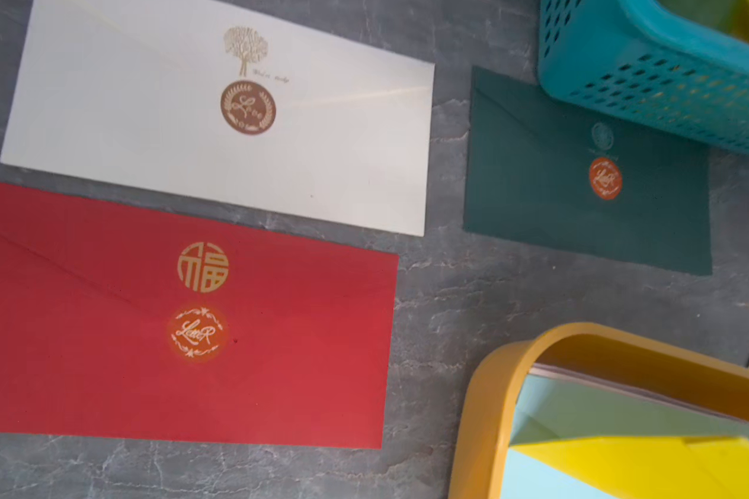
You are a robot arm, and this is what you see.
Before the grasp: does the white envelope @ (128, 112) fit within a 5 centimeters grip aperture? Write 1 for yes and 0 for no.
0

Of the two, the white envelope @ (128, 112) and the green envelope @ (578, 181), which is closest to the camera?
the white envelope

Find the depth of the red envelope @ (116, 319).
20.2 centimeters

